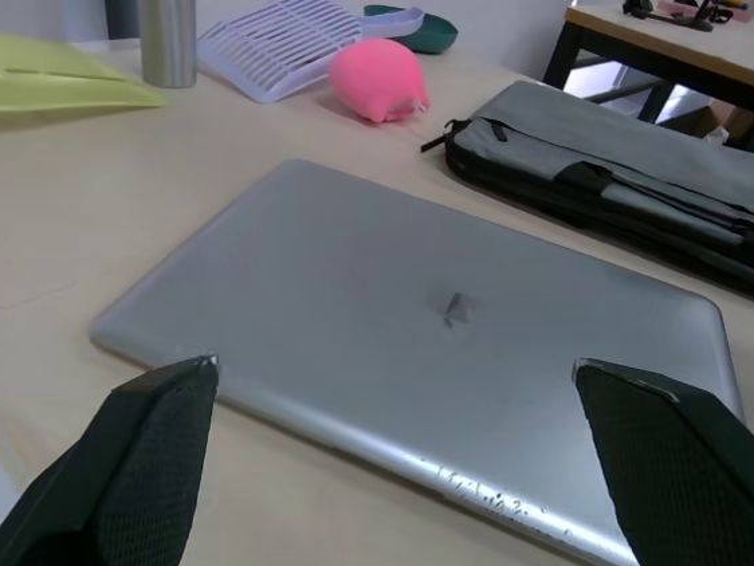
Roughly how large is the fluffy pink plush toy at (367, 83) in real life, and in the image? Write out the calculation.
Actual size ≈ 9.1 cm
Edge pixels: (334, 91), (421, 71)
Size in pixels = sqrt((421 - 334)^2 + (91 - 71)^2) = 89 px
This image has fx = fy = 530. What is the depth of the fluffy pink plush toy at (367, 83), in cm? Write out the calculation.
Depth = focal length * actual size / size in pixels = 530 * 9.1 / 89 = 54.2 cm
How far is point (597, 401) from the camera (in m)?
0.09
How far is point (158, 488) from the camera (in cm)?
7.2
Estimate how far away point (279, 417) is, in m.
0.23
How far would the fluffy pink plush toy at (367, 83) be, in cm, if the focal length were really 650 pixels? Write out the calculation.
Depth = focal length * actual size / size in pixels = 650 * 9.1 / 89 = 66.5 cm
